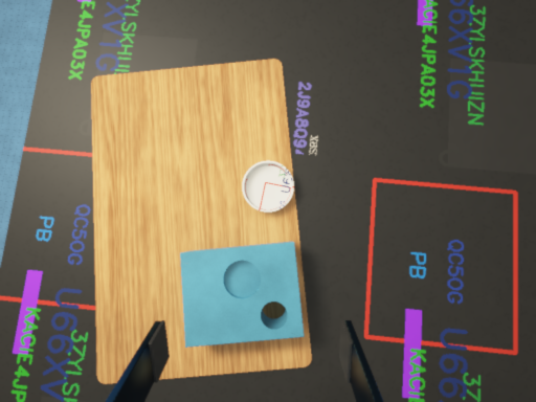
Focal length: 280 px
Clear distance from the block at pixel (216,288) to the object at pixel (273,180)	1.3 inches
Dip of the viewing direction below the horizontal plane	84°
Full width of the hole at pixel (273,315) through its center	1.0 inches
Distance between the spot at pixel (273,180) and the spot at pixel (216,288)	4.9 inches
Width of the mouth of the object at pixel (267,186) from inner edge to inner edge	2.0 inches
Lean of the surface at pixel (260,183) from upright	90°
